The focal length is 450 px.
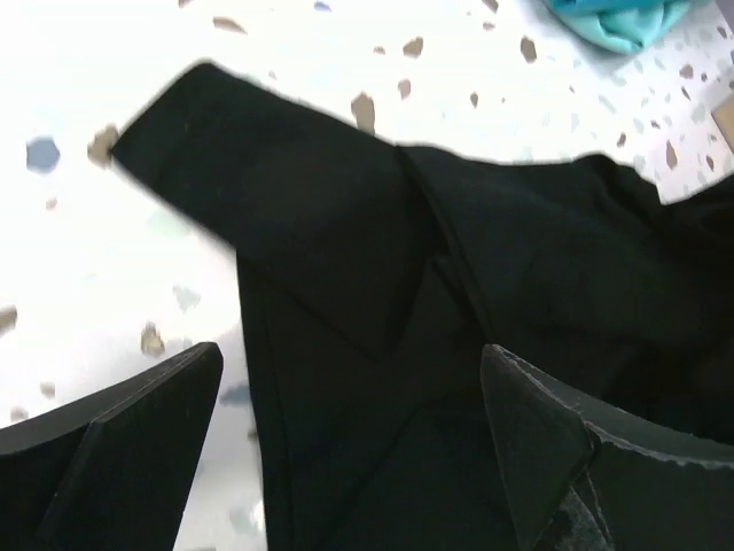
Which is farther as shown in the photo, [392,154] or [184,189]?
[392,154]

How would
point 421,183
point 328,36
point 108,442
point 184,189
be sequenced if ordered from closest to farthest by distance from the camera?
point 108,442
point 184,189
point 421,183
point 328,36

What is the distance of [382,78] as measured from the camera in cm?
24.9

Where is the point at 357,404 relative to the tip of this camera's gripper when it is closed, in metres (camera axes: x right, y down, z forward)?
(0.000, 0.034, 0.060)

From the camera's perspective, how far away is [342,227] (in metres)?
0.218

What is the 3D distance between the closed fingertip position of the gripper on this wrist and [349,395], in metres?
0.066

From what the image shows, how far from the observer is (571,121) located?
0.305 meters

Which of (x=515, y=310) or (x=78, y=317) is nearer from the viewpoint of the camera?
(x=78, y=317)

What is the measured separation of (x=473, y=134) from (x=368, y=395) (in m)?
0.165

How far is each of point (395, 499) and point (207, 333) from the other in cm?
11.5

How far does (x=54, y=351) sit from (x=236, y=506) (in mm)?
94

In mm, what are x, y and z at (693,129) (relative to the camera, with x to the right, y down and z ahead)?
(260, -122, 360)

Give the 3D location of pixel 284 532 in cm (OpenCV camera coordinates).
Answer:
(-3.8, 10.7, 18.7)

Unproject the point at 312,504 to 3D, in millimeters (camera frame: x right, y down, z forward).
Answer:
(-27, 98, 193)

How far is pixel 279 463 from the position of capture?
19.1 cm

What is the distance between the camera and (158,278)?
187 mm

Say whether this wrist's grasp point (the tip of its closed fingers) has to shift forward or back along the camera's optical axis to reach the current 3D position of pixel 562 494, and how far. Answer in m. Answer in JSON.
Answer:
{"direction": "back", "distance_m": 0.061}

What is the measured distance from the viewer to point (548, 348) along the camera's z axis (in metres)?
0.231

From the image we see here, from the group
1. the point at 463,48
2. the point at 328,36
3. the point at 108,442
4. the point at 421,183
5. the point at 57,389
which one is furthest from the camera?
the point at 463,48

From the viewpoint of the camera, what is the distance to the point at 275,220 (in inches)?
8.12

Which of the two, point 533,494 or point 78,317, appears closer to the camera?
point 533,494

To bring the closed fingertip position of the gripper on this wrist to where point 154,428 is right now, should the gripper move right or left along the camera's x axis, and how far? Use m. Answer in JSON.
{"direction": "left", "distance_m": 0.042}

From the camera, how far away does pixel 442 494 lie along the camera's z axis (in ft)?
0.710

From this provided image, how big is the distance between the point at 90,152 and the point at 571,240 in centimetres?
23.6

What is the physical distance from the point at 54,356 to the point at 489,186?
206mm

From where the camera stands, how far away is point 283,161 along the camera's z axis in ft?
0.694

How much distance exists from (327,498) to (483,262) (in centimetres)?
12.9
